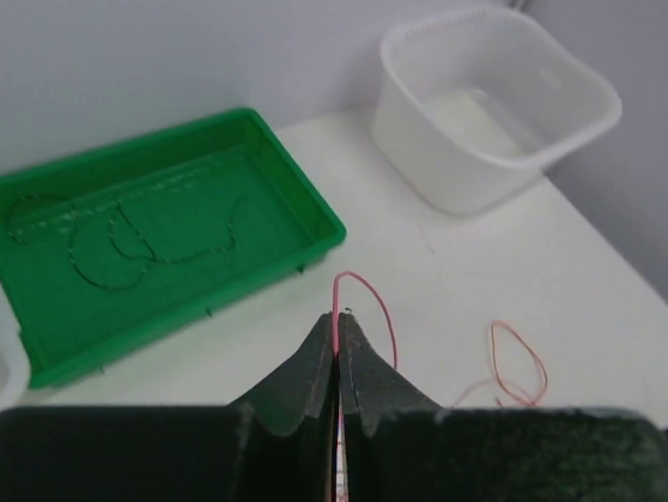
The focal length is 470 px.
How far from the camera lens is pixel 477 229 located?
70.6cm

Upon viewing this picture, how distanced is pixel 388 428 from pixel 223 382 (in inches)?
20.15

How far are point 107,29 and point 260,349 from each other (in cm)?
36.9

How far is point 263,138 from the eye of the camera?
2.120 feet

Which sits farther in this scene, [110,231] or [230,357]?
[110,231]

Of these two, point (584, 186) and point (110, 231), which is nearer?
point (110, 231)

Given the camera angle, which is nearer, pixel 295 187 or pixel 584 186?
pixel 295 187

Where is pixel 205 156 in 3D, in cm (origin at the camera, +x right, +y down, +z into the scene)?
(-18.1, -13.2, 66.8)

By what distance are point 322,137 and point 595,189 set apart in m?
0.48

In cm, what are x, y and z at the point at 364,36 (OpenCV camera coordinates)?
(4.4, -30.8, 68.5)

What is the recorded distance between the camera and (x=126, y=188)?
0.62 metres

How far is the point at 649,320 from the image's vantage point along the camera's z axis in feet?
2.22

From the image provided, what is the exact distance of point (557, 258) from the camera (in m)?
0.71

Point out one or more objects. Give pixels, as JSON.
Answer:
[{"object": "dark wire", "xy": [125, 245]}]

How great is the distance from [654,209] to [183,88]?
0.73m

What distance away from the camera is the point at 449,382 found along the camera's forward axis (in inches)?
22.15

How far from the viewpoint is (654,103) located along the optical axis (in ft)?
2.27

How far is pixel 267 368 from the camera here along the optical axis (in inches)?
20.87
